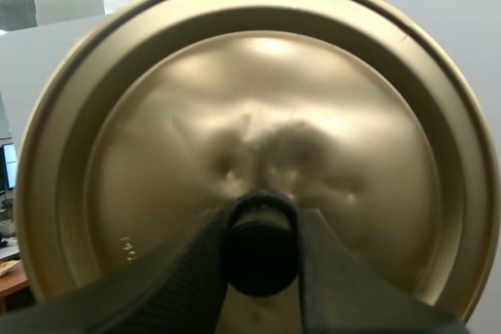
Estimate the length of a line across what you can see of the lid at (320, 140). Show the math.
Real size ≈ 18.4 cm
Opposite edges: (28, 129), (492, 148)
Size in pixels = √((492 - 28)² + (148 - 129)²) = 464 px
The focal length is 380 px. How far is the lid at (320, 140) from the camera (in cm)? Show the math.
Depth = focal length · real size / size in pixels = 380 · 18.4 / 464 = 15.1 cm
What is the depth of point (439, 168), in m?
0.159
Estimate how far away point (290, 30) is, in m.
0.159
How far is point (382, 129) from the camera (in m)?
0.157
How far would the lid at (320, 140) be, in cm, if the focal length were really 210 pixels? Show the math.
Depth = focal length · real size / size in pixels = 210 · 18.4 / 464 = 8.3 cm
